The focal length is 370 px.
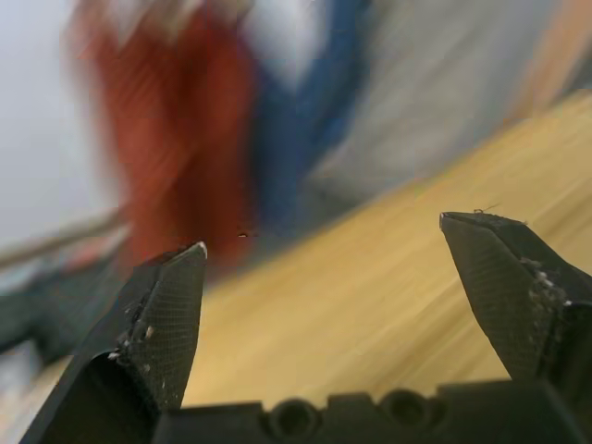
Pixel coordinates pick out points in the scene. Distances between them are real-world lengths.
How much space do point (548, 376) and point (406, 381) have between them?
0.675 ft

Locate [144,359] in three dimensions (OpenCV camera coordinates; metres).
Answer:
(-0.027, 0.024, 0.064)

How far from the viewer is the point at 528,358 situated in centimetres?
6.9

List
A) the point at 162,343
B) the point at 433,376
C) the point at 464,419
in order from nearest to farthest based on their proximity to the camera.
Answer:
the point at 464,419 < the point at 162,343 < the point at 433,376

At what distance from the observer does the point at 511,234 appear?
0.257ft

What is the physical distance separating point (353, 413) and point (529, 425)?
23mm

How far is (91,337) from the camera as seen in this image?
63 millimetres

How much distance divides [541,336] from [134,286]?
7.8cm

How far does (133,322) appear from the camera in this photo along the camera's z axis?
0.064 metres

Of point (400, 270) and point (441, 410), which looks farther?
point (400, 270)

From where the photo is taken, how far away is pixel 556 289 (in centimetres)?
6.2

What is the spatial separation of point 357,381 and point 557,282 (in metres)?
0.209

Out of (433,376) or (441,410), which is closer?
(441,410)

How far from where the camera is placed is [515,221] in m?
0.084

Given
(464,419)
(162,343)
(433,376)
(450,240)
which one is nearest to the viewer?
(464,419)

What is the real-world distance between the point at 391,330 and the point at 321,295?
2.36 inches

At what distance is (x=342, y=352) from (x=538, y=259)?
211mm

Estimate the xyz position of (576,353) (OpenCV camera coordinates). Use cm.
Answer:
(4.7, 2.2, 6.1)

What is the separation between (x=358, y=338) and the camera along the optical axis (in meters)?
0.271

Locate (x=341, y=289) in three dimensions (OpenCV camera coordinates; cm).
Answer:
(3.5, 5.5, 30.0)

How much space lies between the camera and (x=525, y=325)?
6.9 centimetres

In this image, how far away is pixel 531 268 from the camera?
0.067 meters
